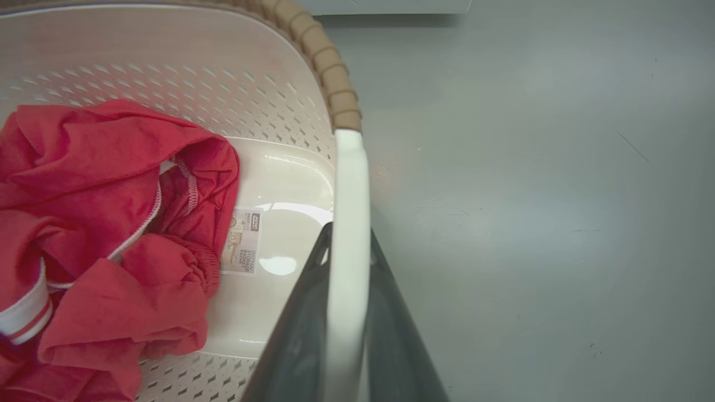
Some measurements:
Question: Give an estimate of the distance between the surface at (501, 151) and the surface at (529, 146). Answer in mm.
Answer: Around 23 mm.

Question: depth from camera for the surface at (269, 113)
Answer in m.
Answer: The camera is 0.189 m from the surface at (269, 113).

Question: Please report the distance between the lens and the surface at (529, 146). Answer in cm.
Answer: 21.6 cm.

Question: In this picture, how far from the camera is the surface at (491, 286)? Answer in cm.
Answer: About 20.7 cm.

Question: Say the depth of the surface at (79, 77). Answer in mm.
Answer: Close to 172 mm.

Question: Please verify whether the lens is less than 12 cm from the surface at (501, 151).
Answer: nope

